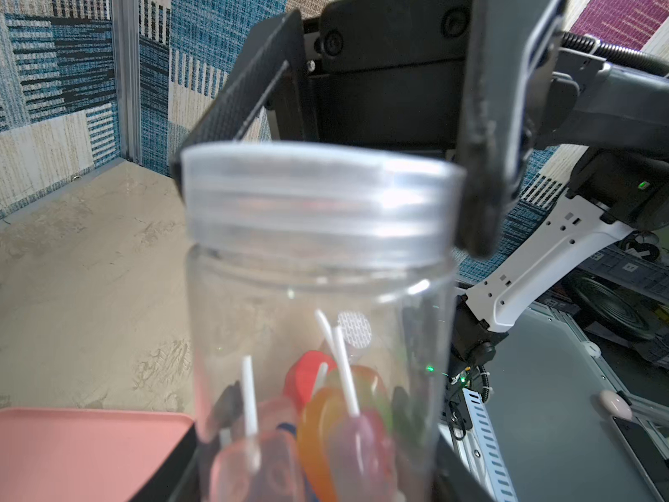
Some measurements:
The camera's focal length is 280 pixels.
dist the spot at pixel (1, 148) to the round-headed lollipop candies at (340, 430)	63.3 cm
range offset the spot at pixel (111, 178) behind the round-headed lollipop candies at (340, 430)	50.4 cm
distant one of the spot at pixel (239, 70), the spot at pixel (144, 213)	the spot at pixel (144, 213)
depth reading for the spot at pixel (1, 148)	38.9 cm
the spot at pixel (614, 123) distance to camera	21.5 cm
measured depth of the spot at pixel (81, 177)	53.2 cm
